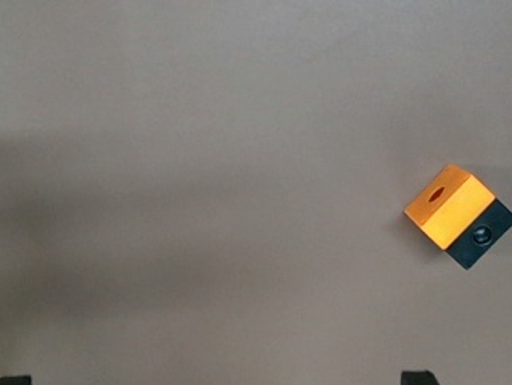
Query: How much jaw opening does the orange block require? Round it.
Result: Something like 7 cm.
